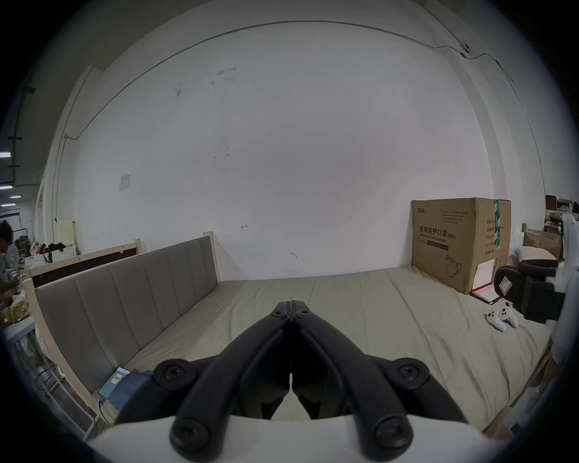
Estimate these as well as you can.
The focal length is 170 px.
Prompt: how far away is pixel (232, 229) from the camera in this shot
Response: 119.1 cm

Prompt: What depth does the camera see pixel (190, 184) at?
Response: 117.3 cm

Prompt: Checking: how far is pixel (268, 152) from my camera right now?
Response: 111.1 cm

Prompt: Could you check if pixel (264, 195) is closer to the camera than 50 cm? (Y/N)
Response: N

